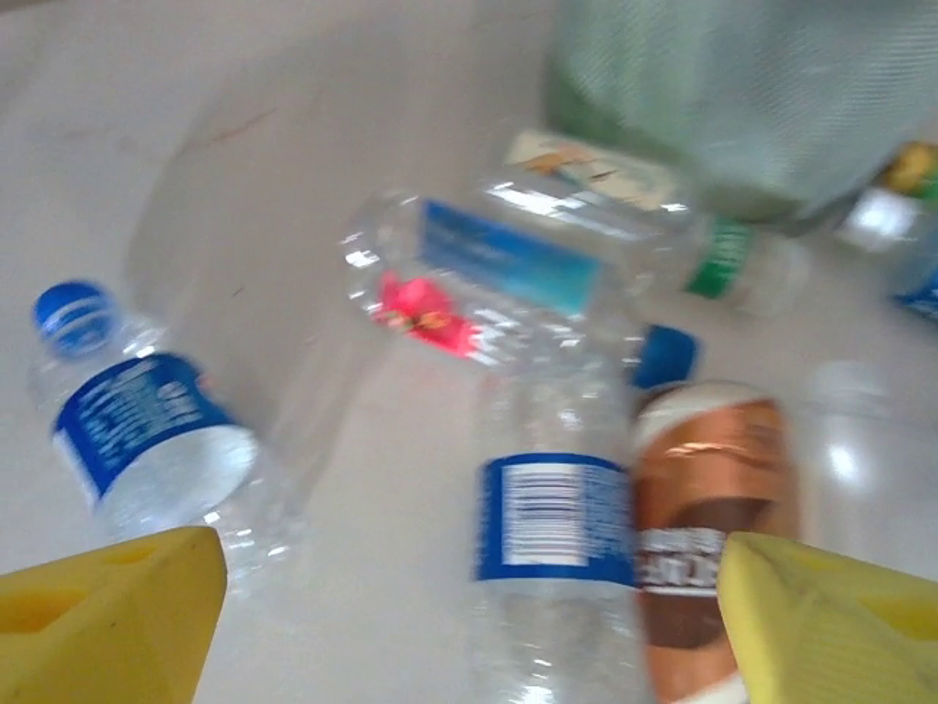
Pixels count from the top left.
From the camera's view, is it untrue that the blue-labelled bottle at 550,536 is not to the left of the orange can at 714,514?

Yes

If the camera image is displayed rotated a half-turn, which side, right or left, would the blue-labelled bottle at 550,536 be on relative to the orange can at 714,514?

Right

